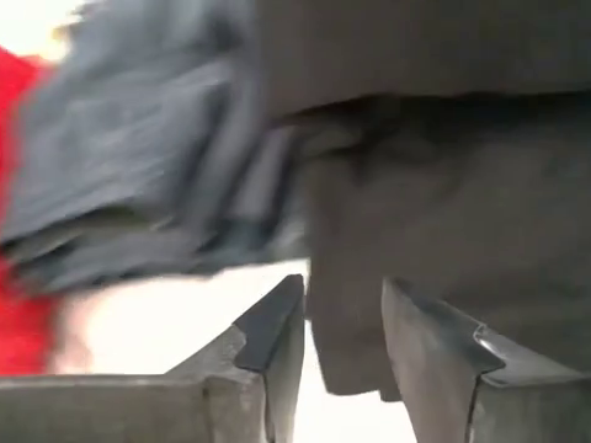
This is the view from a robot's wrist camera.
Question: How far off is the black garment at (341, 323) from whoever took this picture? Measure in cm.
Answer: The z-distance from the camera to the black garment at (341, 323) is 22.1cm.

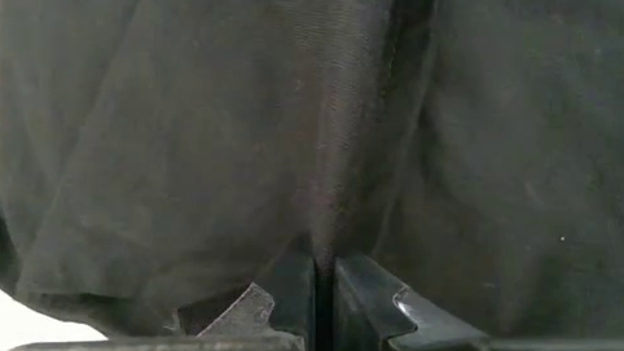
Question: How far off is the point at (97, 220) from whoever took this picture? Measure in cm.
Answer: The z-distance from the camera to the point at (97, 220) is 13.8cm.

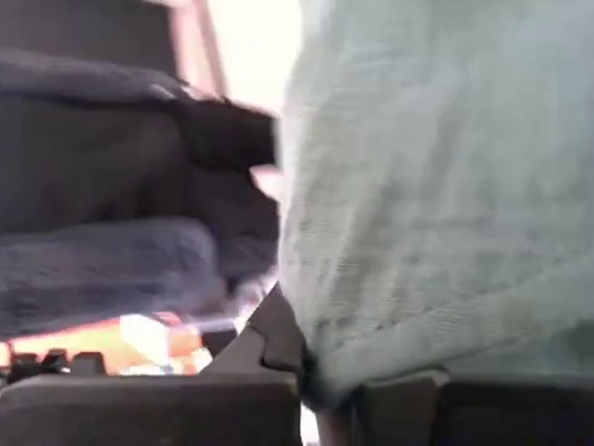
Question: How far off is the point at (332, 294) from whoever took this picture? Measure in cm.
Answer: The z-distance from the camera to the point at (332, 294) is 7.7cm.

